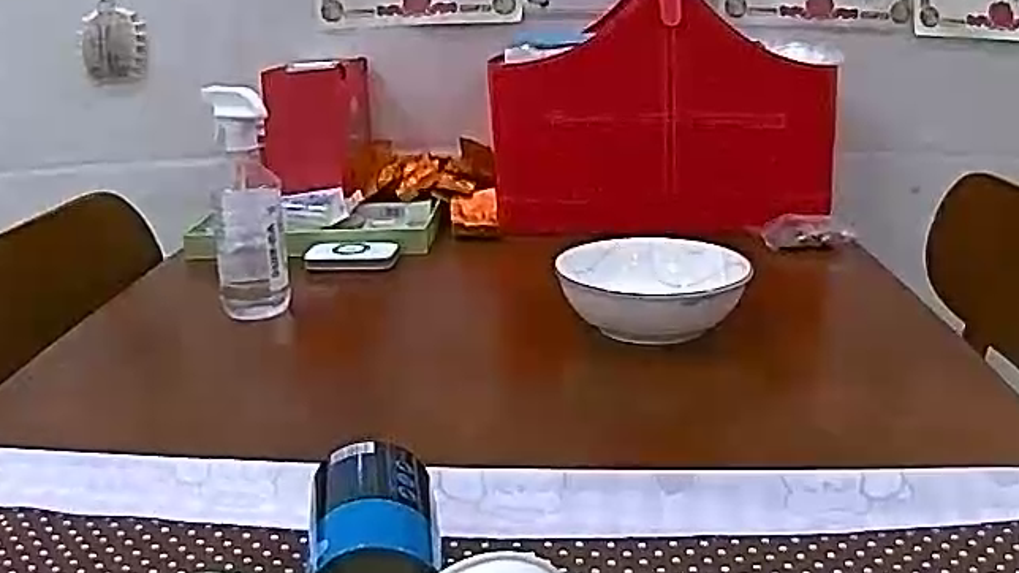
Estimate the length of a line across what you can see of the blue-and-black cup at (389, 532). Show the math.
Physical size ≈ 6.0 cm
Edge pixels: (310, 531), (439, 533)
Apparent size = √((439 - 310)² + (533 - 531)²) = 129 px
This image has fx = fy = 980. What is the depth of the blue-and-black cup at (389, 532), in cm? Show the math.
Distance from the camera = focal length · physical size / apparent size = 980 · 6.0 / 129 = 45.6 cm
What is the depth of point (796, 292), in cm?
91.8
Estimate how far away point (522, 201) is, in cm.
115.5
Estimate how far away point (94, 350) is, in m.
0.818
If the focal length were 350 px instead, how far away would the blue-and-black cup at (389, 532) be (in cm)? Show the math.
Distance from the camera = focal length · physical size / apparent size = 350 · 6.0 / 129 = 16.3 cm
